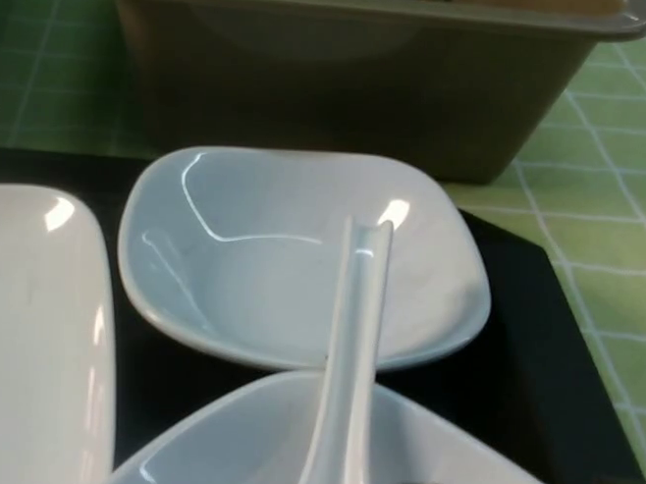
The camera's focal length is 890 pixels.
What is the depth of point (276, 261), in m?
0.33
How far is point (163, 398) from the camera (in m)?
0.28
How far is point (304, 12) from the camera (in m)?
0.31
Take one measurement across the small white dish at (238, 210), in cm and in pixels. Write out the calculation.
Actual span ≈ 12.2 cm
Edges: (118, 250), (484, 270)
Apparent span = √((484 − 118)² + (270 − 250)²) = 367 px
